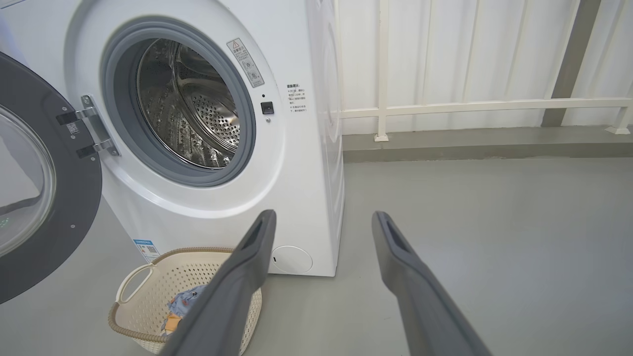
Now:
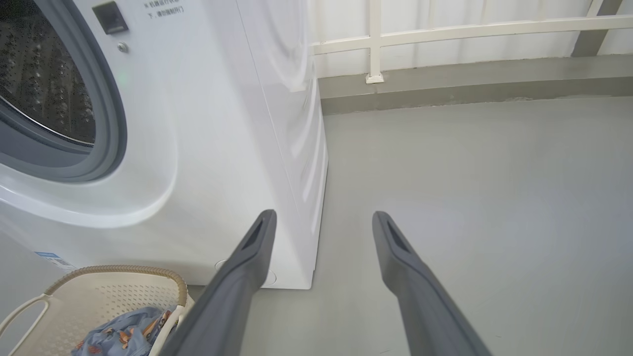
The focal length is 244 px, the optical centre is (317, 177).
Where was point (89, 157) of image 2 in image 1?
[218, 173]
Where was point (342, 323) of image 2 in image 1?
[356, 300]
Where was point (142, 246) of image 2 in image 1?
[227, 234]
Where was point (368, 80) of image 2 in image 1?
[376, 139]
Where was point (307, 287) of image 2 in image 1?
[333, 275]
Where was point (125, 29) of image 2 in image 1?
[272, 113]
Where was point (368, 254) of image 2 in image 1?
[375, 259]
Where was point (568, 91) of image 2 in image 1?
[535, 154]
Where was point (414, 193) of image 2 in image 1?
[410, 221]
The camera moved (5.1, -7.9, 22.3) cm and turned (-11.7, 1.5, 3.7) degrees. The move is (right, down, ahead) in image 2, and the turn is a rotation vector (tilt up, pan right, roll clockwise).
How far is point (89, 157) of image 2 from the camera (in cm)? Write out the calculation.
Match in image 1: (218, 173)
Lens distortion: too large to triangulate
Estimated depth ≈ 29.0 cm
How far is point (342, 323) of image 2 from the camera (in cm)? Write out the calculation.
Match in image 1: (356, 300)
Lens distortion: small
Without the rotation = (356, 300) rotated by (11.7, -1.5, -3.7) degrees = (353, 240)
Parallax in y = 240 − 323 = -83 px
Pixels from centre = 240 − 177 = 63 px
Depth = (focal length × move down − pixels from centre × move ahead) / parallax = (244 × (-7.9) − 63 × 22.3) / (-83) = (-1927.6 − 1404.9) / (-83) = -3332.5 / (-83) = 40.2 cm
